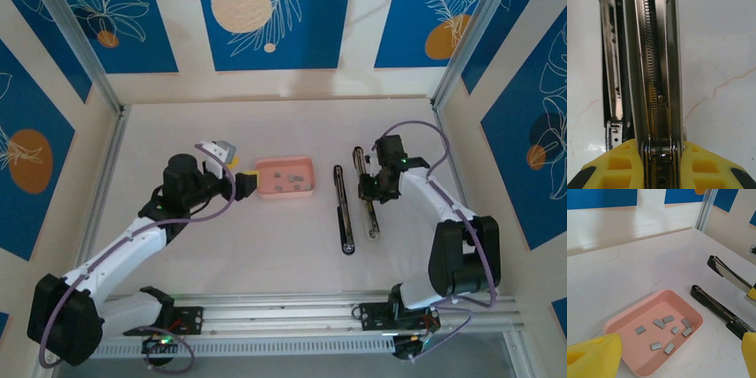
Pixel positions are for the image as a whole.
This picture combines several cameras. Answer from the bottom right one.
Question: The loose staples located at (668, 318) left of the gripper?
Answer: yes

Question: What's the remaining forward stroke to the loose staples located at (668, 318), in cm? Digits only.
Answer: 23.2

